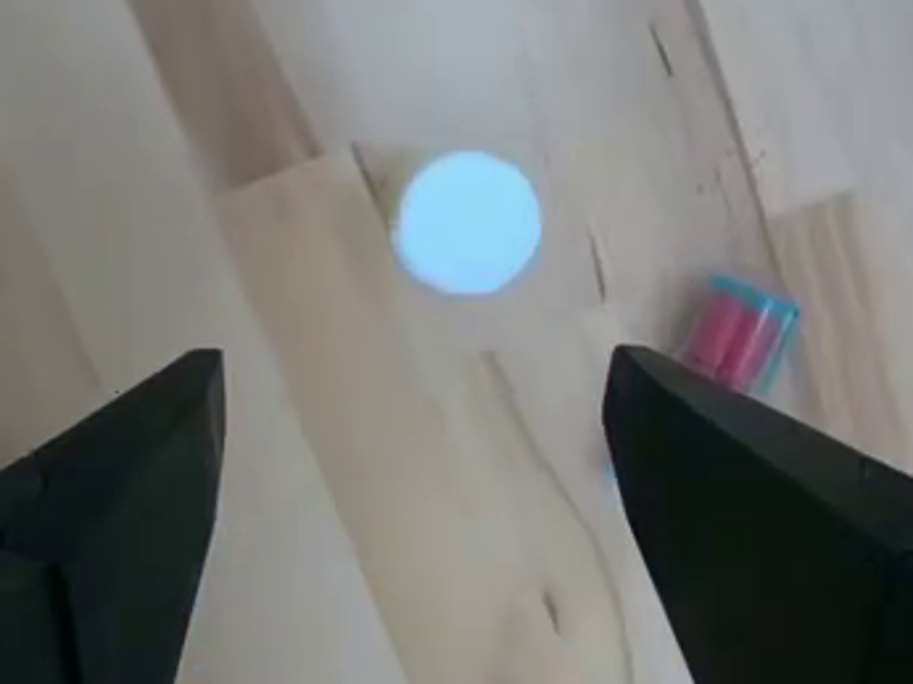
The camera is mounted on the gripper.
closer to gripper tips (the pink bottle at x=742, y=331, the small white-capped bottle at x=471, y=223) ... small white-capped bottle
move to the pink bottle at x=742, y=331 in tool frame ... 90 mm to the right, then 40 mm down, then 96 mm forward
